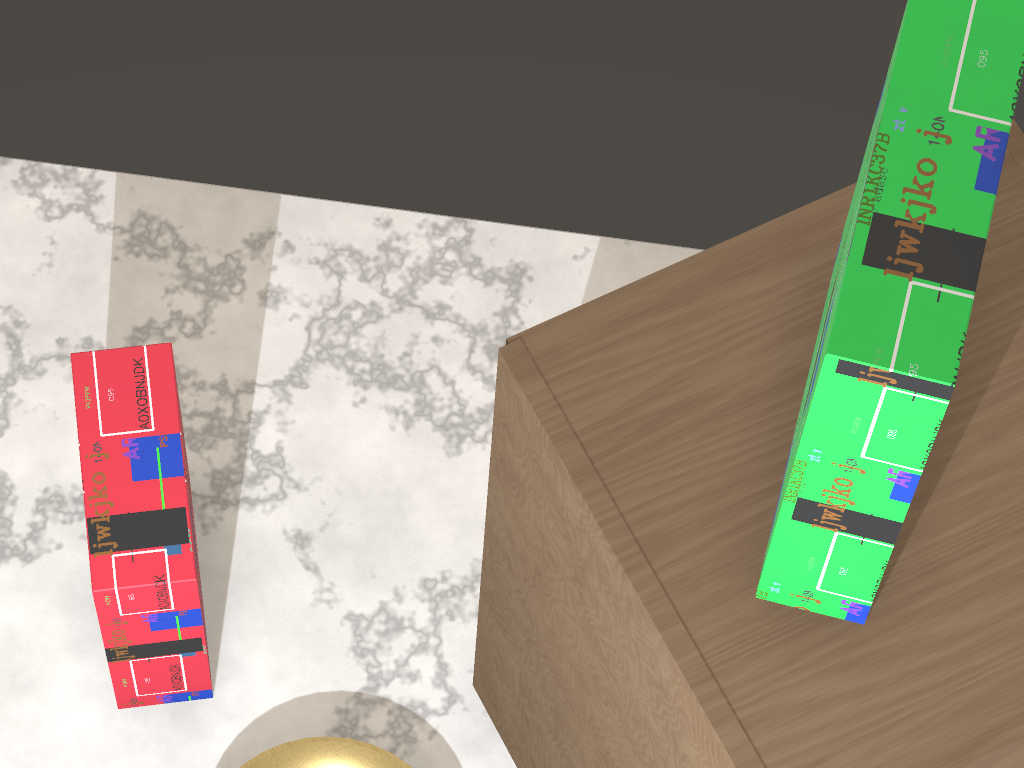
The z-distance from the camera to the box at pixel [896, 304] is 1.34 m.
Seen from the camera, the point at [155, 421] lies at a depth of 1.93 m.
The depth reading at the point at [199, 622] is 1.95 m.
